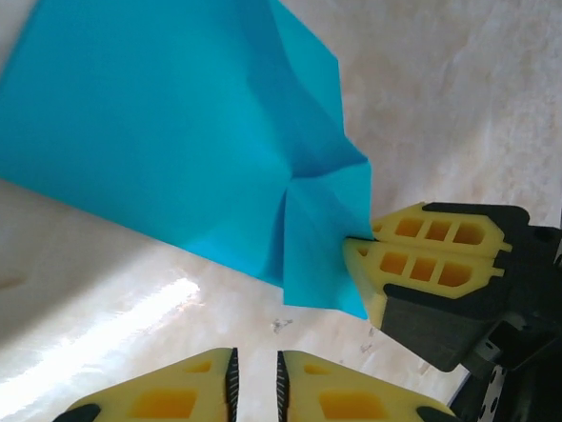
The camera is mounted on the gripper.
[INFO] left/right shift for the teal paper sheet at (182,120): Left: 25 millimetres.
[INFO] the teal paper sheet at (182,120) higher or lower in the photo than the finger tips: Higher.
